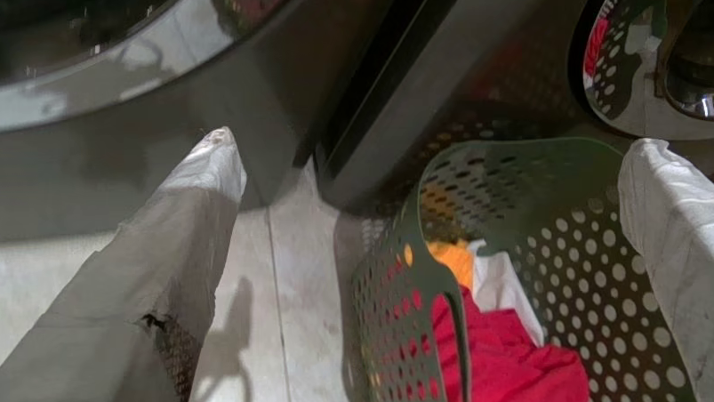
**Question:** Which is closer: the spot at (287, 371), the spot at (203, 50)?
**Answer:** the spot at (203, 50)

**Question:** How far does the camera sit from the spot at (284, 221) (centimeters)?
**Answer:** approximately 77.6 centimeters

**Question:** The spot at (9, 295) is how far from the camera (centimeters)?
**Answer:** approximately 65.0 centimeters

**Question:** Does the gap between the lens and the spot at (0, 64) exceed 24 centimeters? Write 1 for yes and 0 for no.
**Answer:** 1

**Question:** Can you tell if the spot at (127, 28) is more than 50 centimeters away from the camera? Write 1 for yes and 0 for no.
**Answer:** 0

